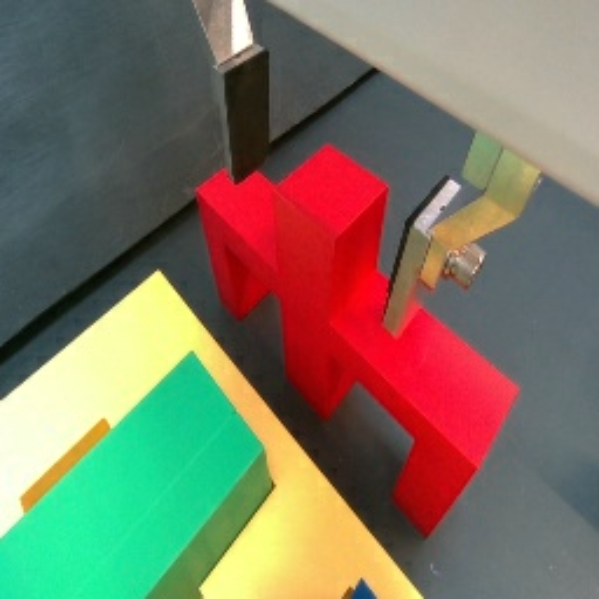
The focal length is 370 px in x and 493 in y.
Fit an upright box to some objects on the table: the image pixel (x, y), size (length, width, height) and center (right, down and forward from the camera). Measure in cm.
- red block: [310, 239], [15.0, 3.1, 10.0], [1.3, 0.4, 16.9] cm

